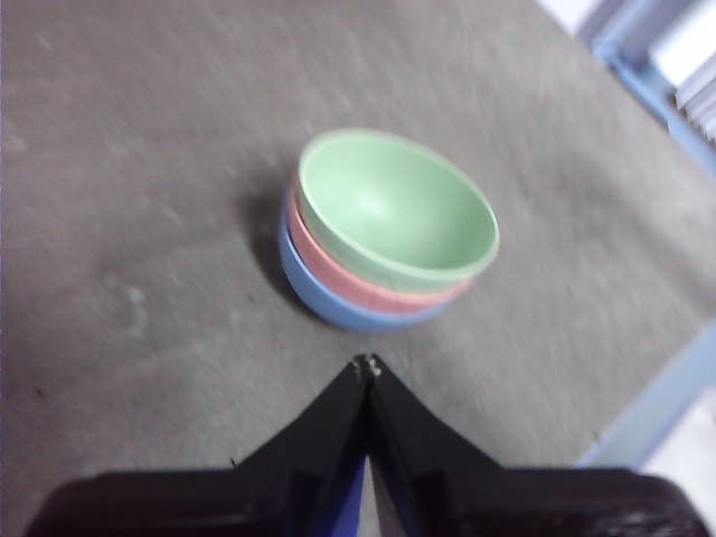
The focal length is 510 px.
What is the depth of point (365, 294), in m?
0.33
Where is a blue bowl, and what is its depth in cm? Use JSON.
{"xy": [327, 304], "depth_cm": 34.4}
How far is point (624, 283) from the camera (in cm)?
60.3
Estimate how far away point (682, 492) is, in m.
0.06
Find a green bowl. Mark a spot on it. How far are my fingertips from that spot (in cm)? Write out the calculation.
Where the fingertips would meet: at (370, 391), depth ~ 12.3 cm
Green bowl: at (386, 206), depth ~ 45.0 cm
Ahead = object depth - fingertip depth = 45.0 - 12.3 = 32.7 cm
Right of the fingertips ~ 1.7 cm
Down from the fingertips ~ -8.6 cm
Straight-line distance = sqrt(ahead**2 + right**2 + down**2) = sqrt(32.7**2 + 1.7**2 + (-8.6)**2) = 33.9 cm
